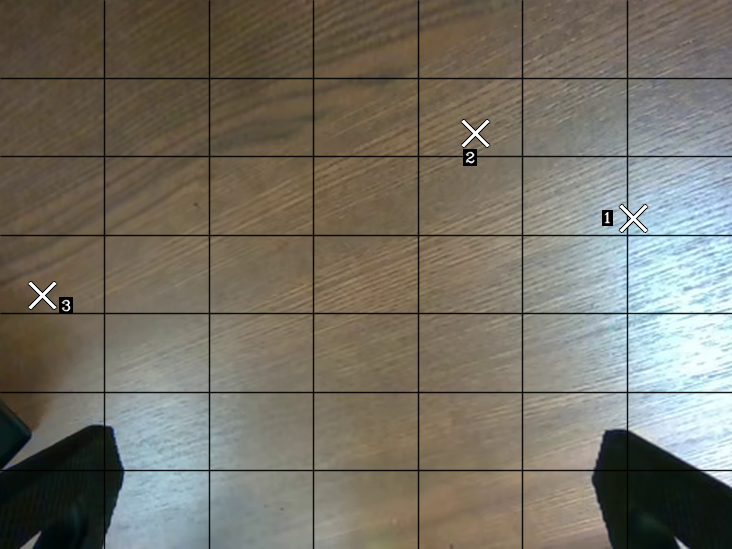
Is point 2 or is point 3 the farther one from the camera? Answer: point 3
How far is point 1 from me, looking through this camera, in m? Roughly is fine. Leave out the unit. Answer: 0.22
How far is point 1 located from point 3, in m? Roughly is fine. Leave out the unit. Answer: 0.31
